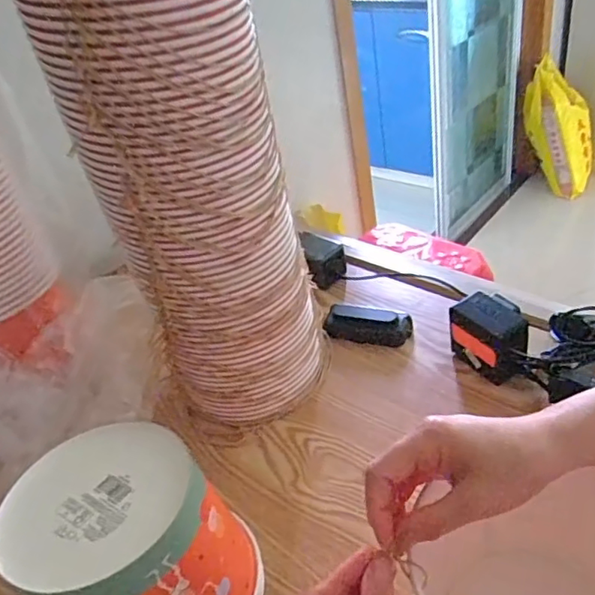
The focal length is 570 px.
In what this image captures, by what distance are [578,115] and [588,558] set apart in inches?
81.69

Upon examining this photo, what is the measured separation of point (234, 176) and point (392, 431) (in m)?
0.293

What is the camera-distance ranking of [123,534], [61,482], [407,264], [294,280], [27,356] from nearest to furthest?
[123,534], [61,482], [294,280], [27,356], [407,264]

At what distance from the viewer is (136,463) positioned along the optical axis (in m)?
0.417

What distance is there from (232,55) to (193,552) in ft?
1.149

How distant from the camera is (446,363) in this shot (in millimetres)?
628

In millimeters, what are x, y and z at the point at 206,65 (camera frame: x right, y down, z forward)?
(-60, -161, 421)

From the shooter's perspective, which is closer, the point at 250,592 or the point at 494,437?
the point at 494,437

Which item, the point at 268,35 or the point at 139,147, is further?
the point at 268,35

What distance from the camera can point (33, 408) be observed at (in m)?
0.615

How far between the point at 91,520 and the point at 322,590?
0.167m

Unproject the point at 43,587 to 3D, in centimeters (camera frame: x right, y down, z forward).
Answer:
(-14.4, 17.0, 34.5)

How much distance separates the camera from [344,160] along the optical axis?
5.317 feet

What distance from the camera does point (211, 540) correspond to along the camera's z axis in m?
0.398

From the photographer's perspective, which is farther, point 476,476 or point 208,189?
point 208,189

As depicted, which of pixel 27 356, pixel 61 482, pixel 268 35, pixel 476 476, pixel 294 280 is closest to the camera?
pixel 476 476

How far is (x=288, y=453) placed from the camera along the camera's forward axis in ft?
1.873

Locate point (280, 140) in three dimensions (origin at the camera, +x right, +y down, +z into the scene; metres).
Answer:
(-0.030, -0.414, 1.568)

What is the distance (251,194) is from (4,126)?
284mm

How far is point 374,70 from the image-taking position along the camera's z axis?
240.7 cm

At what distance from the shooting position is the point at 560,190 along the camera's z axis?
2133 millimetres

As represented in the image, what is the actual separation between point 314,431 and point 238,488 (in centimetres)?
9.4

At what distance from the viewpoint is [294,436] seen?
58.8 centimetres
